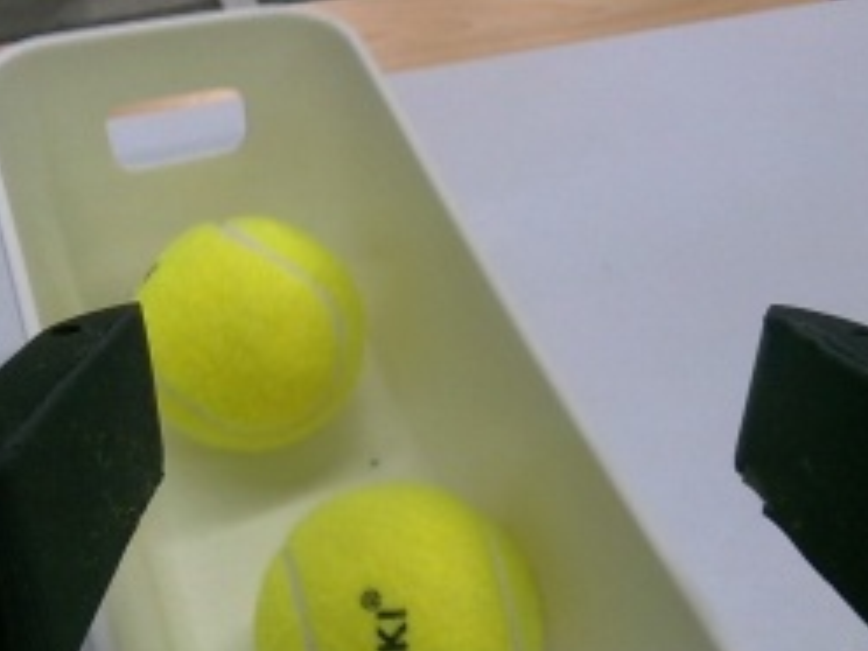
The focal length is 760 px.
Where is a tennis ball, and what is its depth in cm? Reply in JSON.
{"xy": [400, 607], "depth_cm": 16.0}
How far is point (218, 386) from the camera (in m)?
0.20
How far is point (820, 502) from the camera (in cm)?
8.9
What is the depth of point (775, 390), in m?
0.10
